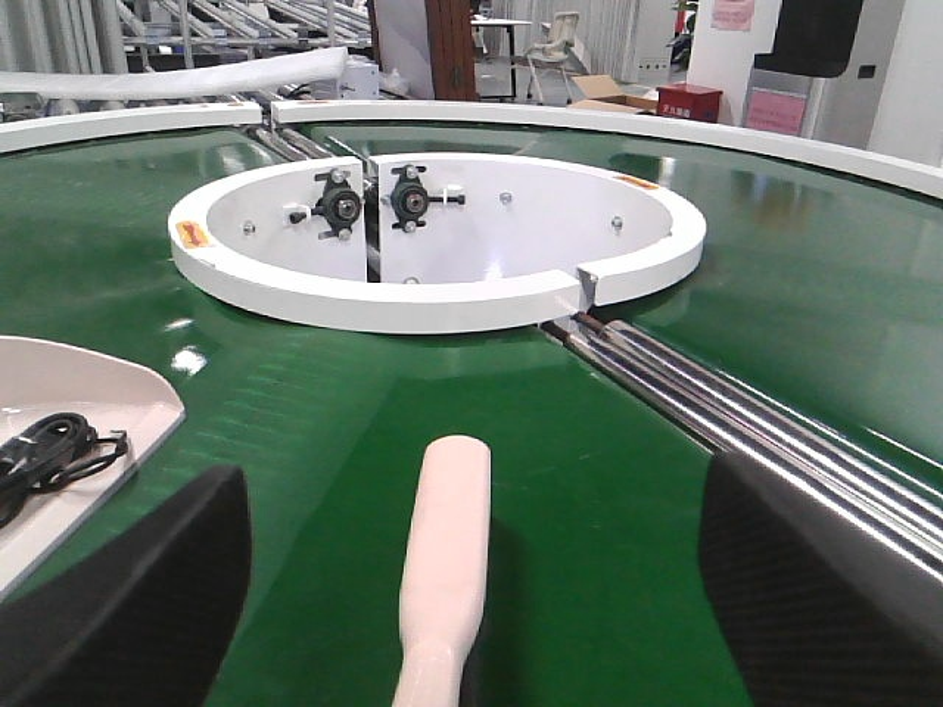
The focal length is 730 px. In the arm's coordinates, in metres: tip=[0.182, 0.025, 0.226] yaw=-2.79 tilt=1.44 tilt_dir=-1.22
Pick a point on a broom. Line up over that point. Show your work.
Broom: pixel (445, 561)
Going straight down, the gripper lands: below the picture
Offset right in the picture ≈ -0.003 m
Offset up in the picture ≈ 0.145 m
Picture right, in the arm's axes = (cos(yaw), sin(yaw)) = (cos(-2.79), sin(-2.79)) = (-0.939, -0.344)
Picture up, in the arm's axes = (-sin(yaw), cos(yaw)) = (0.344, -0.939)
Move = offset right × picture right + offset up × picture up = -0.003 × (-0.939, -0.344) + 0.145 × (0.344, -0.939) = (0.053, -0.135) m
New position = tip + move = (0.182, 0.025) + (0.053, -0.135) = (0.235, -0.110) m
Length of the move = √(0.053² + (-0.135)²) = 0.145 m
Lined up to begin with (within 0.02 m)? 0.145 ≥ 0.02, so no
